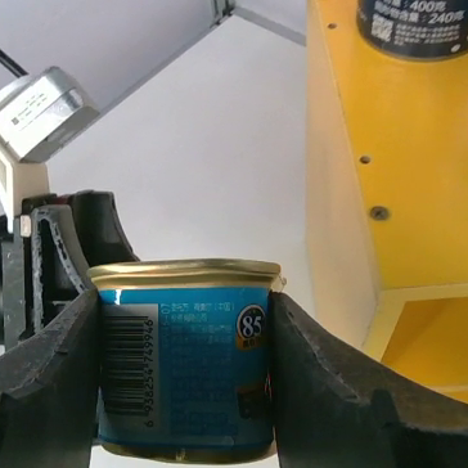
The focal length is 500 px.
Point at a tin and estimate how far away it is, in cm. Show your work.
Pixel: (184, 360)
Endpoints: (185, 261), (185, 460)
Size in the image = 460 − 261 = 199 px
Physical size ≈ 4.9 cm
Depth = focal length × physical size ÷ size in the image = 500 × 4.9 ÷ 199 = 12.3 cm
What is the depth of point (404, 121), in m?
0.25
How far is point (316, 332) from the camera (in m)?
0.11
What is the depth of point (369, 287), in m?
0.22
